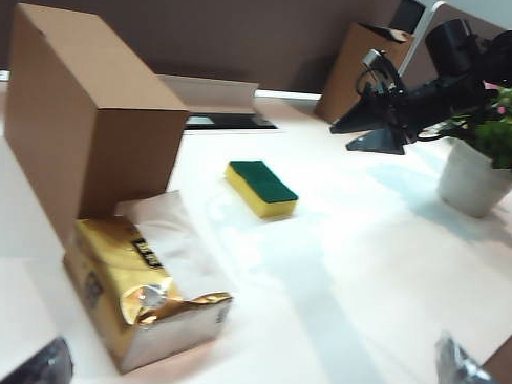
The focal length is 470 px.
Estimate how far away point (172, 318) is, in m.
0.398
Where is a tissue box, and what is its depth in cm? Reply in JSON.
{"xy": [145, 321], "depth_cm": 38.1}
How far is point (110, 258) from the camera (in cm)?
41.8
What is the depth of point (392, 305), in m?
0.624
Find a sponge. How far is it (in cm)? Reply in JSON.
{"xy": [252, 178], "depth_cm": 70.6}
